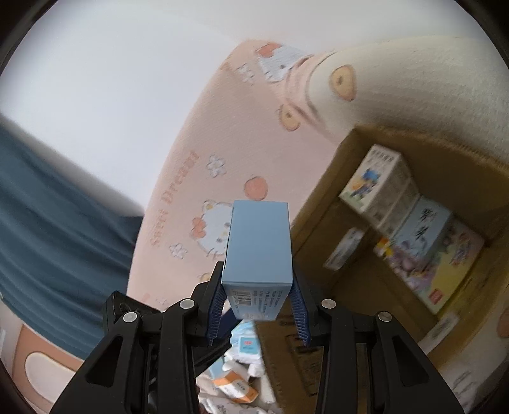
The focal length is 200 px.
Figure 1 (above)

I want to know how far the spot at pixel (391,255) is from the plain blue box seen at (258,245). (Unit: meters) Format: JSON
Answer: {"value_m": 0.30}
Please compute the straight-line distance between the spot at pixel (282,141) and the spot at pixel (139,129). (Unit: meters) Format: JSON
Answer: {"value_m": 0.49}
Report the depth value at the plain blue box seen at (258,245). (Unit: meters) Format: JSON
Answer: {"value_m": 0.11}
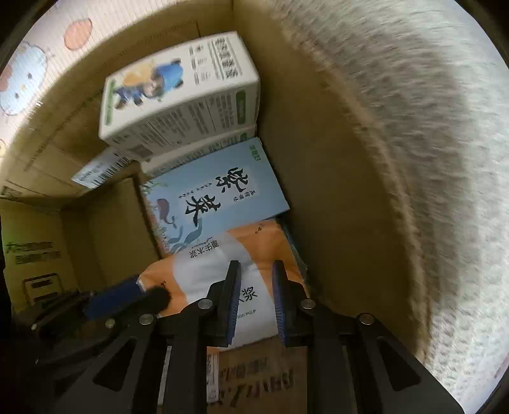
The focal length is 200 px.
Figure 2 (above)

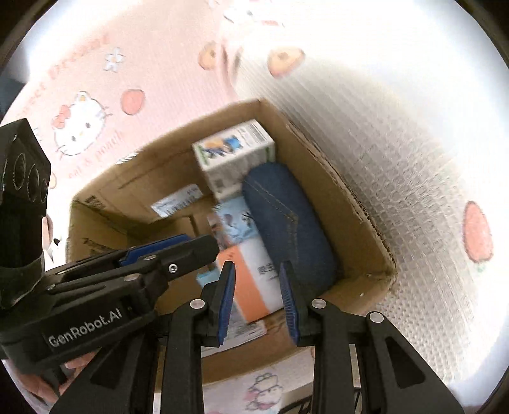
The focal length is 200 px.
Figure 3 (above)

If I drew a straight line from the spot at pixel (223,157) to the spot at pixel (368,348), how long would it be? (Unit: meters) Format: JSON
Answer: {"value_m": 0.23}
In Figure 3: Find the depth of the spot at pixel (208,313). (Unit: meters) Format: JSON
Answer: {"value_m": 0.08}
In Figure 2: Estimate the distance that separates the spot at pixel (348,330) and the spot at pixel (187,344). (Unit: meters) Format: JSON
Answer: {"value_m": 0.06}
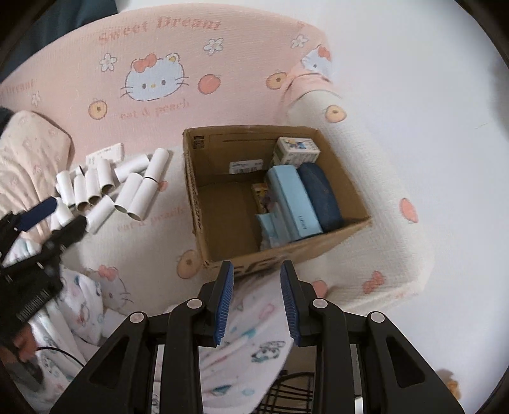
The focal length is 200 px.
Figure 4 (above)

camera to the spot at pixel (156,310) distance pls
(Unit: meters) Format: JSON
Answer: {"value_m": 0.33}
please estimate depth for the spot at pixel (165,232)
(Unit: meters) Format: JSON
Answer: {"value_m": 0.41}
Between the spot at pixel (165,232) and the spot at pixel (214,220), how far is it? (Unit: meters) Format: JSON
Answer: {"value_m": 0.12}
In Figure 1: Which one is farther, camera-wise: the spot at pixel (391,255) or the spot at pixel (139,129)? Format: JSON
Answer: {"value": "spot at pixel (139,129)"}
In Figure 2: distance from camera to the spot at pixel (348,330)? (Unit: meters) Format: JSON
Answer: {"value_m": 0.06}
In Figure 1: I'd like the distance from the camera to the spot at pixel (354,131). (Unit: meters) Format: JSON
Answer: {"value_m": 0.24}
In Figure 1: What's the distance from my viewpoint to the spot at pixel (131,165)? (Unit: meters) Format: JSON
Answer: {"value_m": 0.61}
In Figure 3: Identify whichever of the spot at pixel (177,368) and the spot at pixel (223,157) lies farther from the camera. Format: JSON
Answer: {"value": "spot at pixel (223,157)"}
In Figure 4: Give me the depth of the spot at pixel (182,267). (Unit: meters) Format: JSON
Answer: {"value_m": 0.38}
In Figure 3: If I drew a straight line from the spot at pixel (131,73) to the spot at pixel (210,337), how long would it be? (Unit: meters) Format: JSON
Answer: {"value_m": 0.63}
